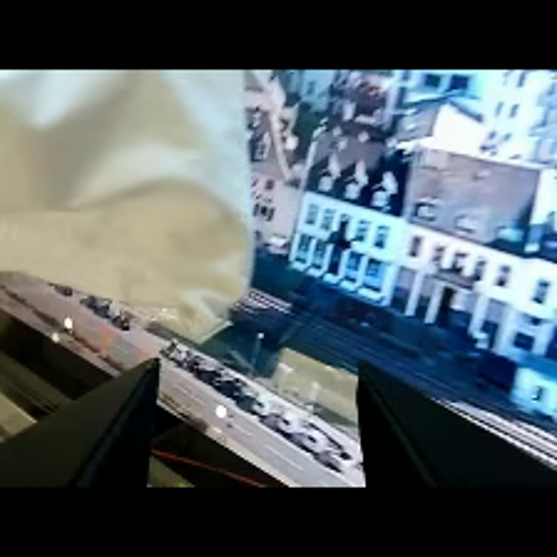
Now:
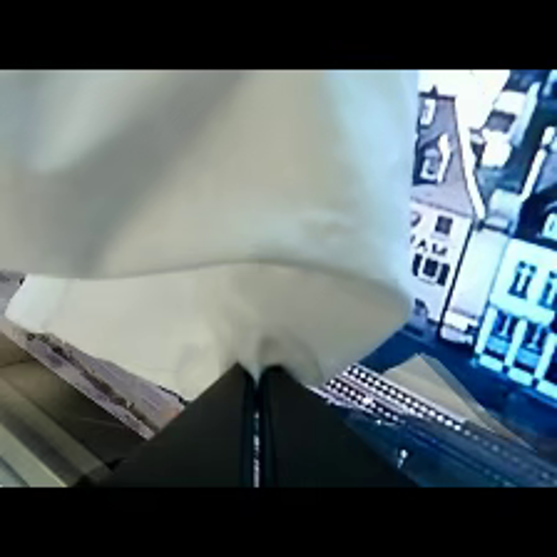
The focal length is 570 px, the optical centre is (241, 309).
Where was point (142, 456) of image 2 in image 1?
on the gripper
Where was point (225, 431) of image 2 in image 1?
on the gripper
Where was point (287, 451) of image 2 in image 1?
on the gripper
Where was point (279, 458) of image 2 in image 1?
on the gripper
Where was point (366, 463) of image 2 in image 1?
on the gripper
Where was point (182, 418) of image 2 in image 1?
on the gripper
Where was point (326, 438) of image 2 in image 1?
on the gripper
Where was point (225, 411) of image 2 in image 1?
on the gripper
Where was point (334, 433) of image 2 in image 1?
on the gripper
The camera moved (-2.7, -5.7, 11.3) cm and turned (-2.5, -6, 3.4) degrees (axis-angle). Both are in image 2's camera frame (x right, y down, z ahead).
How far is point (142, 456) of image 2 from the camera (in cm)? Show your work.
In image 1: it moves with the camera, so can't triangulate
Depth by eye ≈ 10.7 cm
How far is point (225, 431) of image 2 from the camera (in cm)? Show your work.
In image 1: it moves with the camera, so can't triangulate
Depth by eye ≈ 11.8 cm
